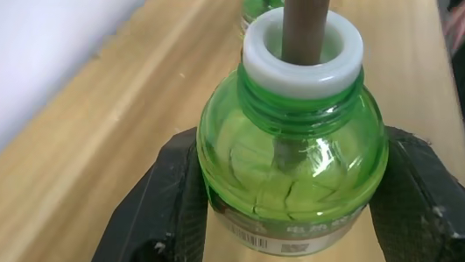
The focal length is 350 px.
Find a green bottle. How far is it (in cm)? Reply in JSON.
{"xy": [292, 138], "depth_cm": 6.5}
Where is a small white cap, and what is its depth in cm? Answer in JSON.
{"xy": [325, 79], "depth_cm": 5.8}
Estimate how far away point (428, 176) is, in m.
0.07
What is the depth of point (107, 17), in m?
0.30
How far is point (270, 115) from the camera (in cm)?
6.4
